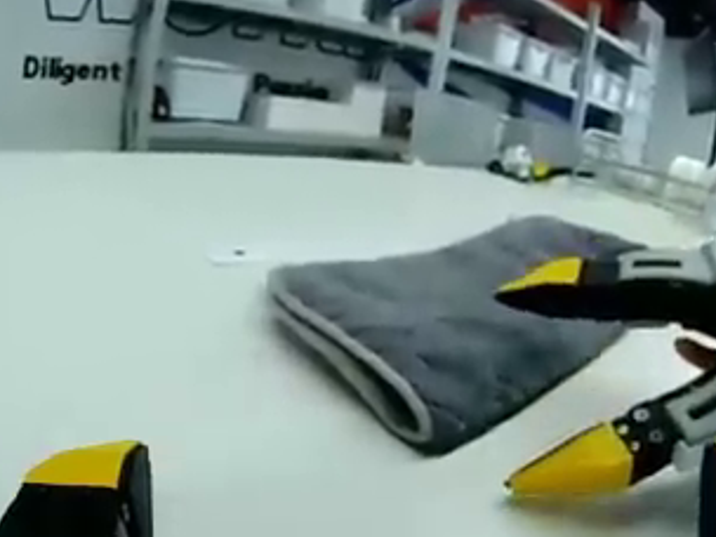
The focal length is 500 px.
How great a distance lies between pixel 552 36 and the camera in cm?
383.3

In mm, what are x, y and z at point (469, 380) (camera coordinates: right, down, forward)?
(53, 54, 232)

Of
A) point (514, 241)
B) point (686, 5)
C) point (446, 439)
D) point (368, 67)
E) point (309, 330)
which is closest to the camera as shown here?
point (446, 439)

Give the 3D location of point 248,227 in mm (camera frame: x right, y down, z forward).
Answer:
(-114, -41, 508)

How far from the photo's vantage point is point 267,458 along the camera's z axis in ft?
0.627

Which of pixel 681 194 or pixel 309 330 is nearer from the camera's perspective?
pixel 309 330

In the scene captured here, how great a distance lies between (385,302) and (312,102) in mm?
2287

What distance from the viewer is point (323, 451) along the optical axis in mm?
201

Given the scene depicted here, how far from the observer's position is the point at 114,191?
1.919 ft

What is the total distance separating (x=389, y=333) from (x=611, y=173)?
1.389 m

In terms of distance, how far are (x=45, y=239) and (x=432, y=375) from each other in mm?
363

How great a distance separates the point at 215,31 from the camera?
2385 mm

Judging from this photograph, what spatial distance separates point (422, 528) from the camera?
163 mm

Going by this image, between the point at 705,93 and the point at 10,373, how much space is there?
2598 mm

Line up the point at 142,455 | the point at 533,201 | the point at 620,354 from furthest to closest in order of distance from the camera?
the point at 533,201 → the point at 620,354 → the point at 142,455

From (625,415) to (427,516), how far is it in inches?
3.42

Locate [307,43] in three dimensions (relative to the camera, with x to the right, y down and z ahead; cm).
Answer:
(-32.3, -129.9, 270.7)

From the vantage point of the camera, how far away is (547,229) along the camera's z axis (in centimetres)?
45.3

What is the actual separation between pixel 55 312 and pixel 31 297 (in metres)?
0.030

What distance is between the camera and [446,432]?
206 mm

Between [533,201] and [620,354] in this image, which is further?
[533,201]

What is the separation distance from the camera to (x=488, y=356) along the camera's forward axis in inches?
9.85
